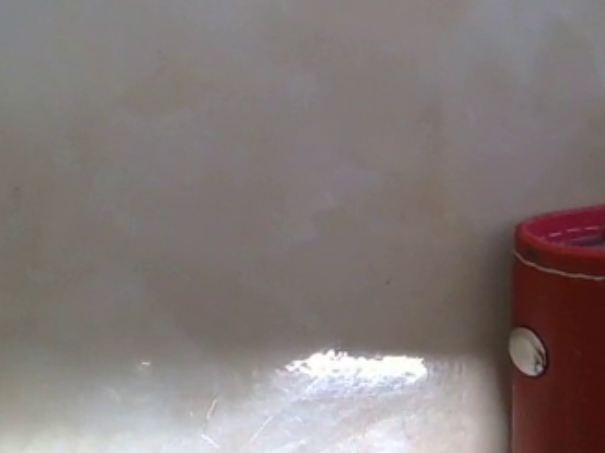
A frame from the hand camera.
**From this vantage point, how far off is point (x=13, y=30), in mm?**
79 mm

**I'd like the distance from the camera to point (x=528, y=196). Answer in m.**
0.100 m

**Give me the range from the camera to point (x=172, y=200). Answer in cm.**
8.9 cm

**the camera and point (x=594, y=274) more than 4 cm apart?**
Yep

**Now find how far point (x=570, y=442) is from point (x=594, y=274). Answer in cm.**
2.5 cm

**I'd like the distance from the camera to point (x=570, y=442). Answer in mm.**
97 mm

